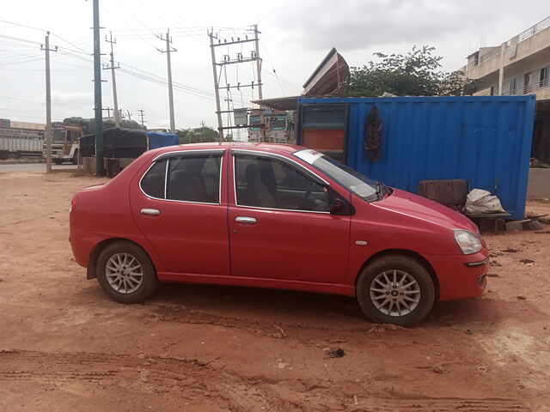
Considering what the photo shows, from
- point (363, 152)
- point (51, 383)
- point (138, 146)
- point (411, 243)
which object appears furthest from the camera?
point (138, 146)

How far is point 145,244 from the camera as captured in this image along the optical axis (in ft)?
13.9

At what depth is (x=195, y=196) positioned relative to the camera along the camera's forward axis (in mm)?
4184

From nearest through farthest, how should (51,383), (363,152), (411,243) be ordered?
(51,383) < (411,243) < (363,152)

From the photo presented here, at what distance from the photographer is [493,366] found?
3199 mm

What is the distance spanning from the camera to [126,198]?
4.26 metres

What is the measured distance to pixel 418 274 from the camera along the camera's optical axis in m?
3.71

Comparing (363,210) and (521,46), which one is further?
(521,46)

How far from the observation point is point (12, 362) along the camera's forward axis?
3.29 m

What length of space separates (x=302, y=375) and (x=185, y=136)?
69842mm

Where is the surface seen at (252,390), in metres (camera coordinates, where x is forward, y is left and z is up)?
(2.91, 0.15, -1.24)

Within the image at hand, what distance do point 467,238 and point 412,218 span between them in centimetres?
50

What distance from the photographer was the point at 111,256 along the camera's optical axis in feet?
14.3

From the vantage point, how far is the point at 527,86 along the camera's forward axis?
26.7m

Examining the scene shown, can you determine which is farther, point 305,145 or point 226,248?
point 305,145

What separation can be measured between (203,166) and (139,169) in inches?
26.0

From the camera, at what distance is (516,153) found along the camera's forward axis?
25.5 ft

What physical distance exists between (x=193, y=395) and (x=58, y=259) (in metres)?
4.15

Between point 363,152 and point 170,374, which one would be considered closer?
point 170,374

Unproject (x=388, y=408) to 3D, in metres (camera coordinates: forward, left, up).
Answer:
(2.71, -0.71, -1.27)

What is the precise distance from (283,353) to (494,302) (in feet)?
8.03

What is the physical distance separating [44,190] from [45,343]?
1281 cm

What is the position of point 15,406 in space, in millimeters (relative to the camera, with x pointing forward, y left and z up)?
(2748, 1642, -1272)
